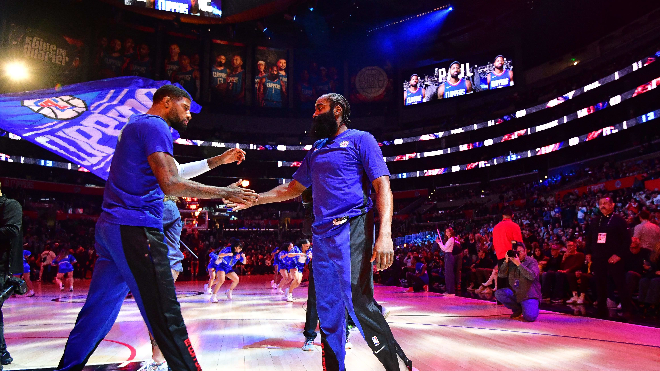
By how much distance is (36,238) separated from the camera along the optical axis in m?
22.6

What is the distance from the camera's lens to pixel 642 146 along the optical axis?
24.0m

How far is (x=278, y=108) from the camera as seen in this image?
40656mm

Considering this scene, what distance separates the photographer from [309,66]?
4097cm

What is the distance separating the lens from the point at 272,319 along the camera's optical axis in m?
7.03

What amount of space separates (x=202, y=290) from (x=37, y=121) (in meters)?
9.79

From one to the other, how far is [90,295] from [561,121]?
36050mm

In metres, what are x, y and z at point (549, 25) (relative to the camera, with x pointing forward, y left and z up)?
(33.22, -18.18, 13.25)

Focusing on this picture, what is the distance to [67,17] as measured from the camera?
30453 mm

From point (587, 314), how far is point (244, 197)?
690 centimetres

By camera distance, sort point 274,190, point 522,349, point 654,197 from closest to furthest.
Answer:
point 274,190 → point 522,349 → point 654,197

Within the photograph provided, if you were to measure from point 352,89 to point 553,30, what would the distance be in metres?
18.5

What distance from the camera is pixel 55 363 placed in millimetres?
3680

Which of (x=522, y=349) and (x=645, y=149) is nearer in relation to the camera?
(x=522, y=349)

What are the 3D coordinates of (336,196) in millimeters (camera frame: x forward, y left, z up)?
(2551, -40, -68)

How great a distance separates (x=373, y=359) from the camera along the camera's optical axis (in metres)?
3.90

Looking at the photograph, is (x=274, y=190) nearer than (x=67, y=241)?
Yes

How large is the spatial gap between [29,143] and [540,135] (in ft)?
140

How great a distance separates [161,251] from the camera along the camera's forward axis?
2.20m

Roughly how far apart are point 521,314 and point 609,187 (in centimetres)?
1948

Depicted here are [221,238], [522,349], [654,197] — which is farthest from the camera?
[221,238]

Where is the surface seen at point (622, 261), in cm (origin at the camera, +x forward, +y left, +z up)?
(642, -468, -122)

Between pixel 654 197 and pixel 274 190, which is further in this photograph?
pixel 654 197
